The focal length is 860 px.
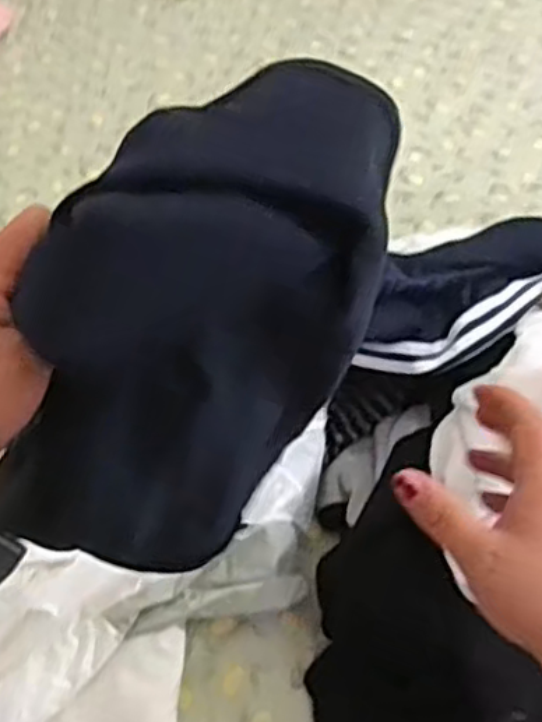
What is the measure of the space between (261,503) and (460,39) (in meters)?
0.912

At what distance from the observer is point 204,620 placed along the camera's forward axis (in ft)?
2.721

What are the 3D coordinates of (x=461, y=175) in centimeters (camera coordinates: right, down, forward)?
(25.5, -24.9, 122.7)

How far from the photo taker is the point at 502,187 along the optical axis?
120.6 cm

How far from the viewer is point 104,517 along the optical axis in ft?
1.435

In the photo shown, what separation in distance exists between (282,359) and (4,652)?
52.1cm

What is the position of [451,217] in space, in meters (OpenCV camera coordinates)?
(0.234, -0.186, 1.180)

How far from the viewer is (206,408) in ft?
1.354

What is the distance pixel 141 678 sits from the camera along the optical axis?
765 mm

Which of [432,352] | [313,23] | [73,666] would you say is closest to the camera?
[73,666]

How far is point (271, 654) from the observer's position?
80.9 cm

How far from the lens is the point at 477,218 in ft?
3.841

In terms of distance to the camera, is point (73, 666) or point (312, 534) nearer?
point (73, 666)

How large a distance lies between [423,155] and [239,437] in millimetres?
887

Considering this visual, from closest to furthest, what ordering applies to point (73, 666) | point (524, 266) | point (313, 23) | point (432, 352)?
point (73, 666)
point (432, 352)
point (524, 266)
point (313, 23)

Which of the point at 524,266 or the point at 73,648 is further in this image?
the point at 524,266

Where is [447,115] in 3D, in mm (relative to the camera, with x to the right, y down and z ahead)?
(250, -351, 1304)

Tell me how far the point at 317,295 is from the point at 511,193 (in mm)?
880

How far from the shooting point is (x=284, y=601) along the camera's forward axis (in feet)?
2.686

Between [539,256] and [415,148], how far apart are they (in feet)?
0.998

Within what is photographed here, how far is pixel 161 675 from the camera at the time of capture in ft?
2.519

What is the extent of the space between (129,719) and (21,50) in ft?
3.568
